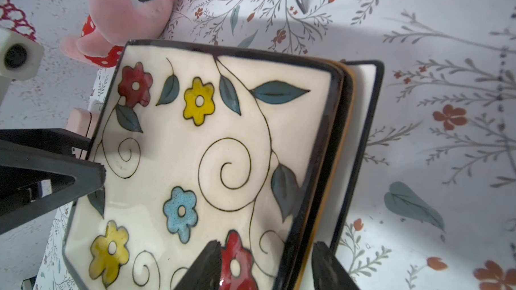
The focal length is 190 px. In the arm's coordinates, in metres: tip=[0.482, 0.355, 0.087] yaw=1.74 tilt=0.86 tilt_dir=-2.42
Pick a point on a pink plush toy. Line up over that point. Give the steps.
Pink plush toy: pixel (131, 4)
Spot straight below the gripper: (275, 246)
Offset right in the image ≈ -0.183 m
Offset up in the image ≈ 0.235 m
Image right, in the arm's axes = (cos(yaw), sin(yaw)) = (cos(1.74), sin(1.74)) = (-0.168, 0.986)
Image up, in the arm's axes = (-sin(yaw), cos(yaw)) = (-0.986, -0.168)
Move = offset right × image right + offset up × image up = -0.183 × (-0.168, 0.986) + 0.235 × (-0.986, -0.168) = (-0.201, -0.220) m
Target = tip + move = (0.482, 0.355) + (-0.201, -0.220) = (0.281, 0.135) m
Distance to move = √((-0.201)² + (-0.220)²) = 0.298 m
Lined up to begin with (within 0.02 m)? 0.298 ≥ 0.02, so no
